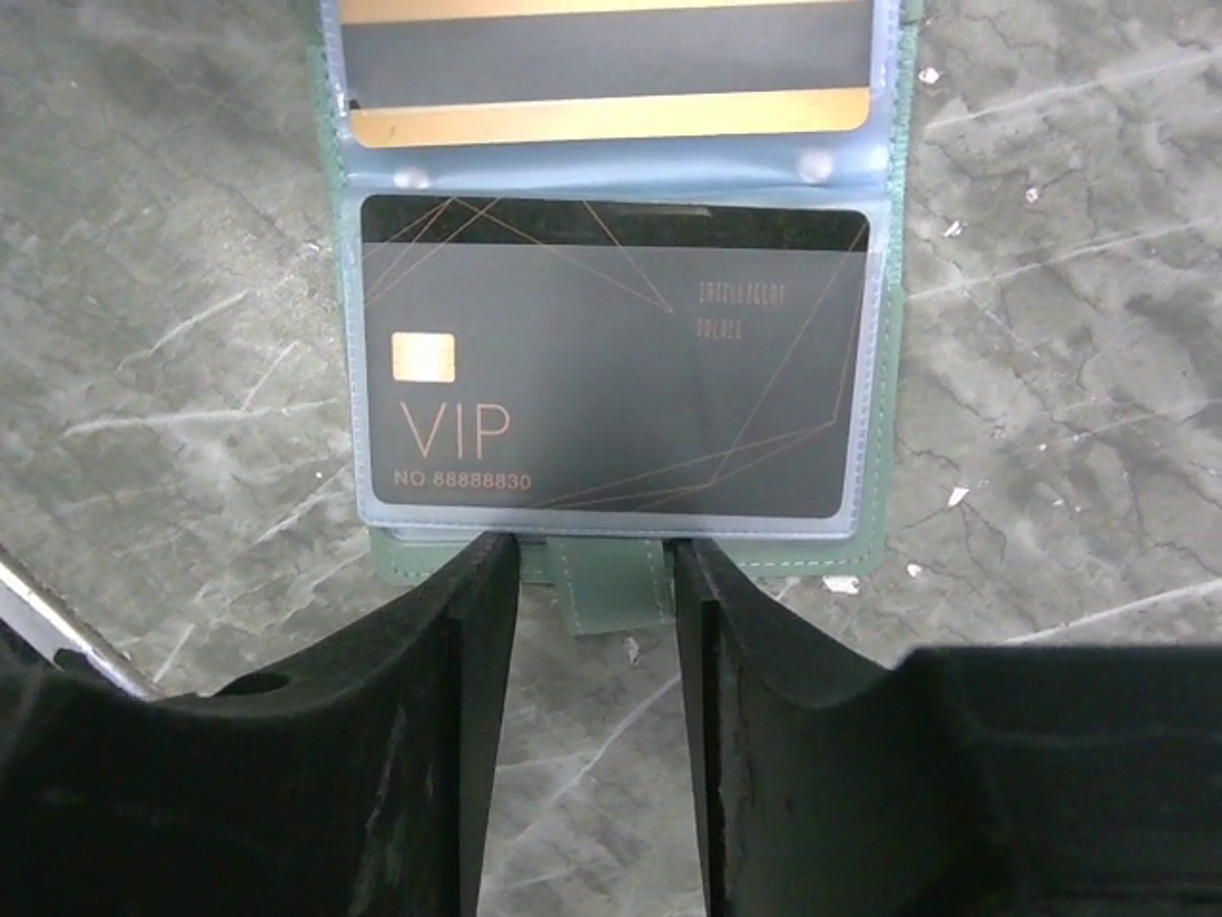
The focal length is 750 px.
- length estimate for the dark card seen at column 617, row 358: 88 mm.
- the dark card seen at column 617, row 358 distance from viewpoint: 134 mm.
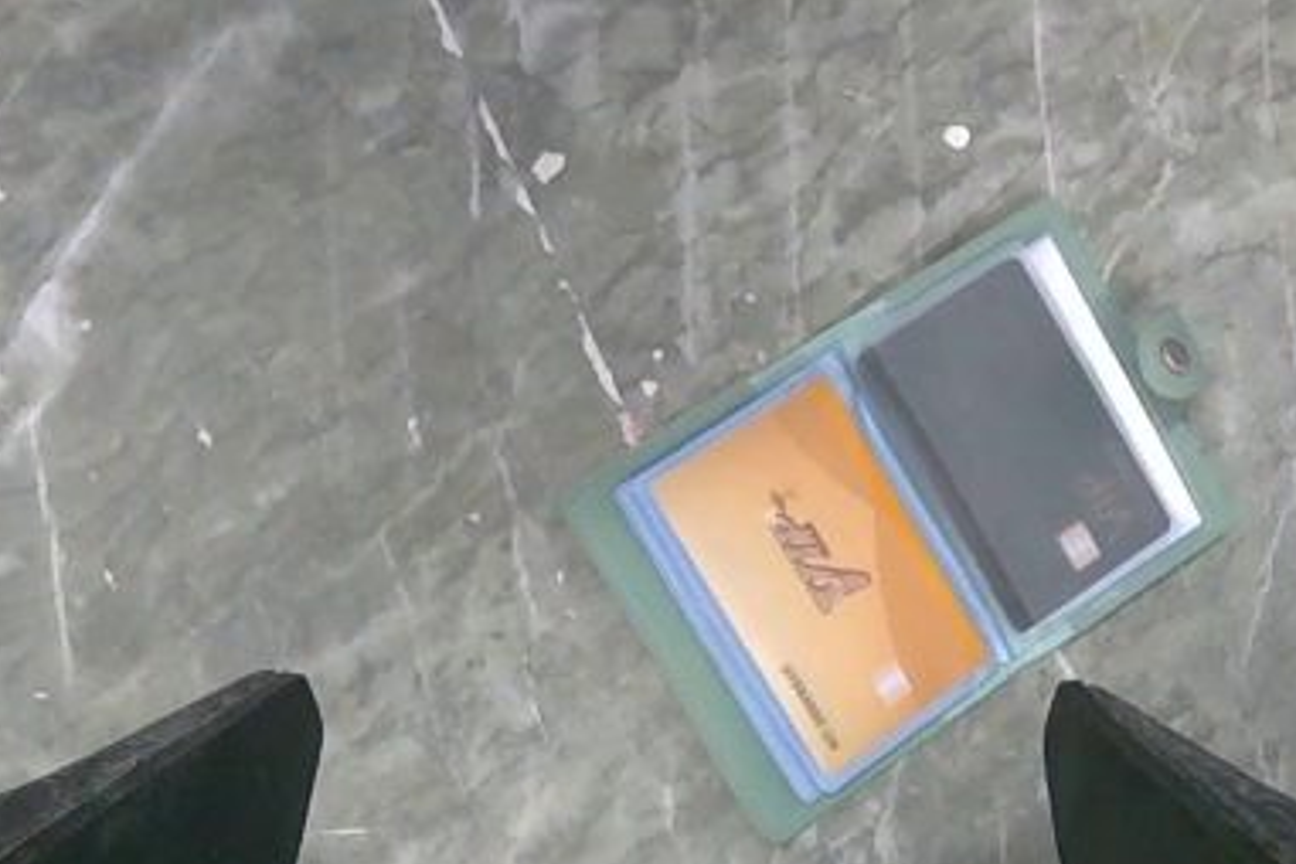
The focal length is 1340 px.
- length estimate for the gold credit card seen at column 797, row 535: 88 mm.
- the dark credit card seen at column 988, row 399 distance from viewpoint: 349 mm.
